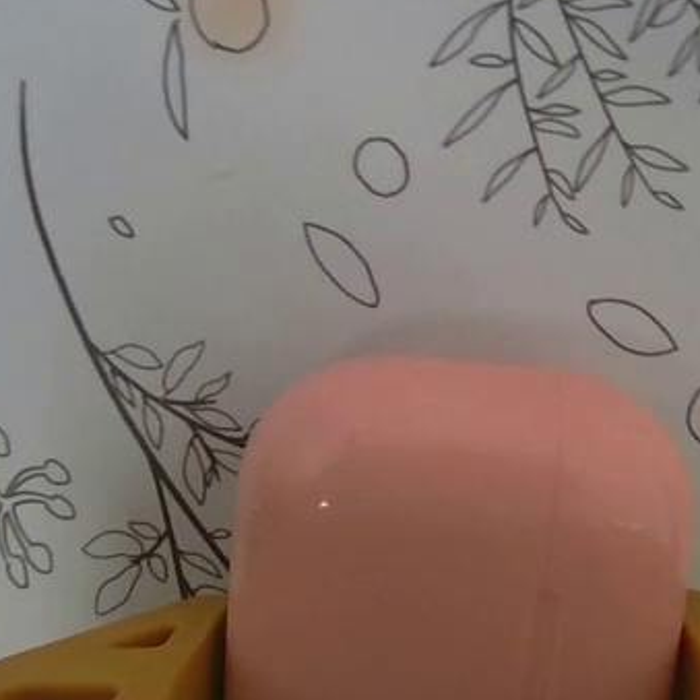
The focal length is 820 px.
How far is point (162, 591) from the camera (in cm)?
9.5
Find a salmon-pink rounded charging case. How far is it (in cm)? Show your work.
Pixel: (463, 552)
Endpoints: (232, 594), (682, 609)
Size in the image = √((682 - 232)² + (609 - 594)²) = 450 px
Actual size ≈ 4.3 cm
Depth = focal length · actual size / size in the image = 820 · 4.3 / 450 = 7.8 cm
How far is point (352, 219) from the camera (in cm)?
8.8
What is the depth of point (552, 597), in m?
0.074
